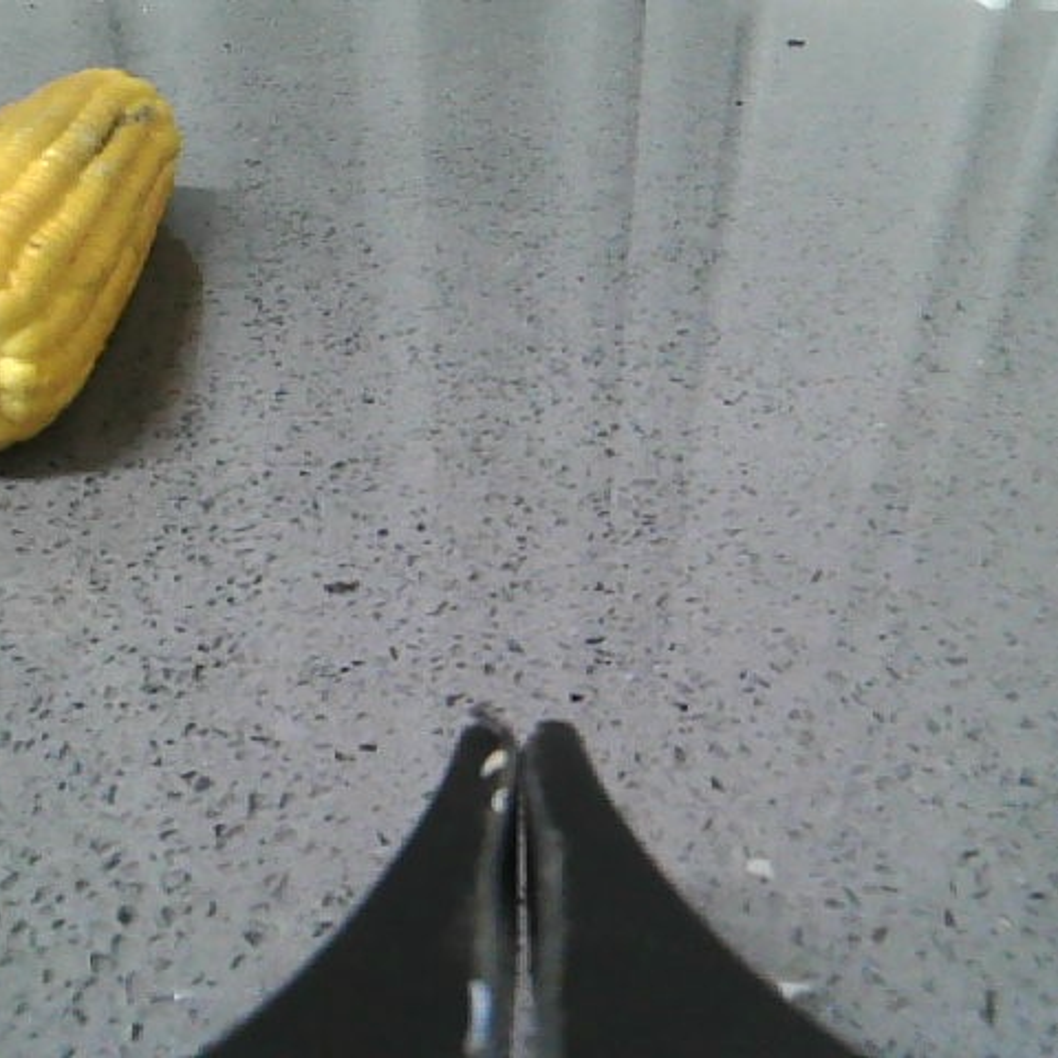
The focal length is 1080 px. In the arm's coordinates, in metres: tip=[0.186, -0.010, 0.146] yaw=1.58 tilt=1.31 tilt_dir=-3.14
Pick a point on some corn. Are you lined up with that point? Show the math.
Corn: at (5, 252)
Going straight down, the gripper lands at: (525, 990)
Gap right in the picture ≈ -0.095 m
Gap up in the picture ≈ 0.121 m
Picture right, in the arm's axes = (cos(yaw), sin(yaw)) = (cos(1.58), sin(1.58)) = (-0.009, 1.000)
Picture up, in the arm's axes = (-sin(yaw), cos(yaw)) = (-1.000, -0.009)
Move = gap right * picture right + gap up * picture up = -0.095 * (-0.009, 1.000) + 0.121 * (-1.000, -0.009) = (-0.120, -0.096) m
Goal = tip + move = (0.186, -0.010) + (-0.120, -0.096) = (0.066, -0.106) m
Distance to move = sqrt((-0.120)^2 + (-0.096)^2) = 0.154 m
Lined up (within 0.02 m)? 0.154 >= 0.02, so no
